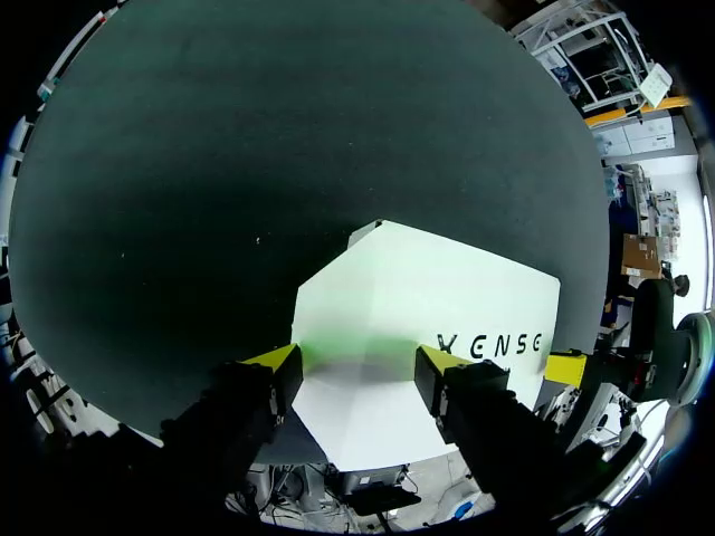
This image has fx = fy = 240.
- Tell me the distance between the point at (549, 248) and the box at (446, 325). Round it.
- 21 cm
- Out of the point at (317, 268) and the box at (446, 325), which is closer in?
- the box at (446, 325)
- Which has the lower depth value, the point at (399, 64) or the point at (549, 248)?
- the point at (399, 64)
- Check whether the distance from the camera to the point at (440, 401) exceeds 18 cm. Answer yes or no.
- no
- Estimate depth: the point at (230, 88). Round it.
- 11 cm
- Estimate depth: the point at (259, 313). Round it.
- 13 cm
